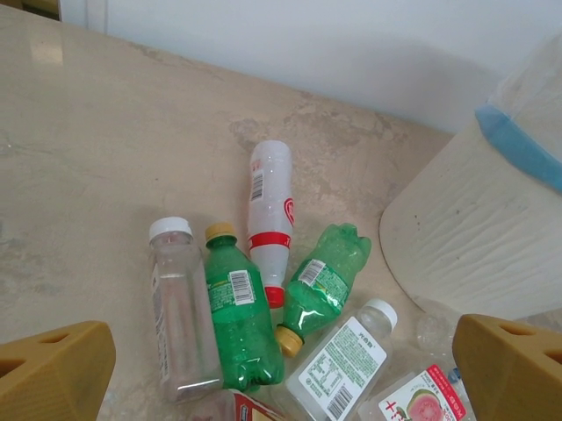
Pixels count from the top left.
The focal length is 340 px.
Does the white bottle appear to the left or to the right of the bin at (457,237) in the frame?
left
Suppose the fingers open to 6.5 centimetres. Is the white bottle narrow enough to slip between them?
yes
